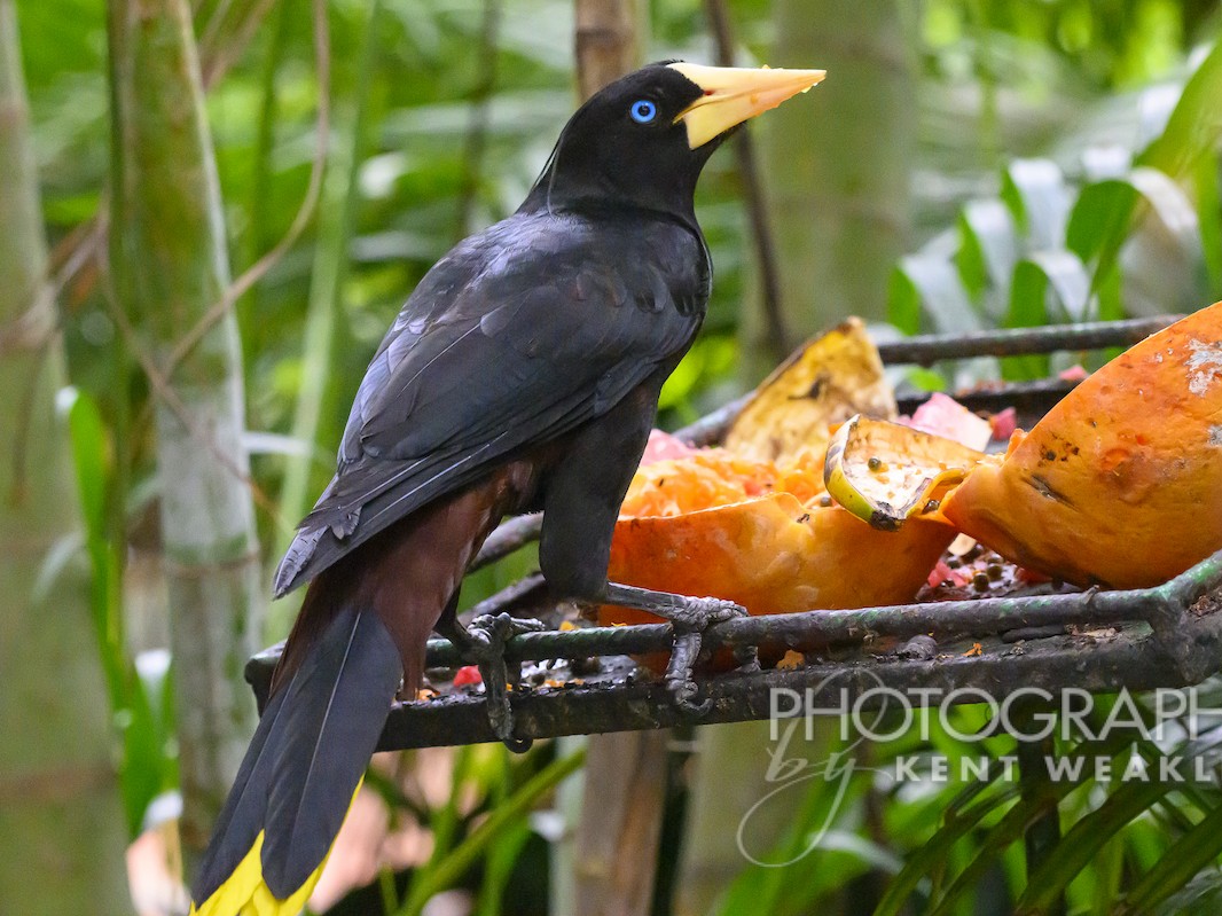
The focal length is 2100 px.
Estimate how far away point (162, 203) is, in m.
0.81
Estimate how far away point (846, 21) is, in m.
0.99
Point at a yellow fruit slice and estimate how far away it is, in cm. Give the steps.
Location: (813, 397)
Edges: (734, 453), (878, 350)
Span in the image = √((878 - 734)² + (453 - 350)²) = 177 px
Actual span ≈ 7.1 cm
Depth = focal length × actual span / span in the image = 2100 × 7.1 / 177 = 84.2 cm
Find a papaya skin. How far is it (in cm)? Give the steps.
Location: (775, 556)
Edges: (612, 558), (940, 556)
Span in the image = √((940 - 612)² + (558 - 556)²) = 328 px
Actual span ≈ 10.4 cm
Depth = focal length × actual span / span in the image = 2100 × 10.4 / 328 = 66.6 cm
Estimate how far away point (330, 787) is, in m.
0.60
